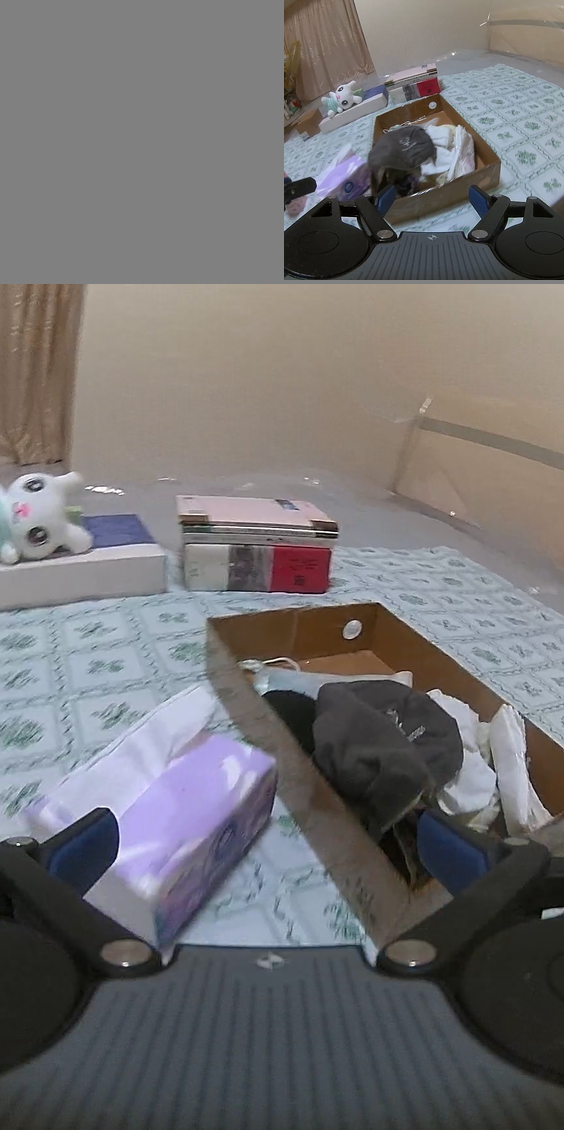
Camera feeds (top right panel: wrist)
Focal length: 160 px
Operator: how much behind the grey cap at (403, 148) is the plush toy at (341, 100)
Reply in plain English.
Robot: Behind the grey cap at (403, 148), at a greater camera distance, sits the plush toy at (341, 100), by 34.5 cm.
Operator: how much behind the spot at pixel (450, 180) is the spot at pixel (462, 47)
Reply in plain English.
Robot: Behind the spot at pixel (450, 180), at a greater camera distance, sits the spot at pixel (462, 47), by 116.5 cm.
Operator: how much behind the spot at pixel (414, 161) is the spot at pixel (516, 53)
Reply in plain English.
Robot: Behind the spot at pixel (414, 161), at a greater camera distance, sits the spot at pixel (516, 53), by 80.2 cm.
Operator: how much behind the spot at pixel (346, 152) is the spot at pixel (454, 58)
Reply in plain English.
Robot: Behind the spot at pixel (346, 152), at a greater camera distance, sits the spot at pixel (454, 58), by 96.1 cm.
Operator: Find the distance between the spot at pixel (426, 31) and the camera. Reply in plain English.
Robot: The spot at pixel (426, 31) appears at a camera distance of 126.4 cm.
